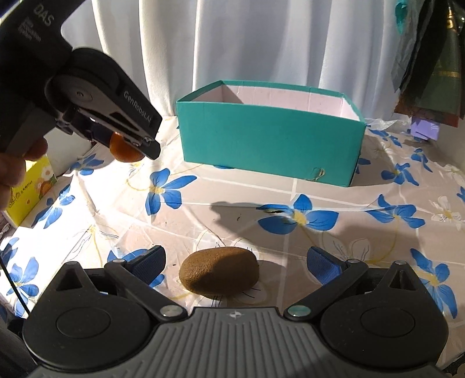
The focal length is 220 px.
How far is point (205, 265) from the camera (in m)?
0.16
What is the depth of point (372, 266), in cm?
19.8
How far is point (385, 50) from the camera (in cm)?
38.6
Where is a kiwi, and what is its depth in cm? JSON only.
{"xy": [218, 271], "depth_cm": 16.1}
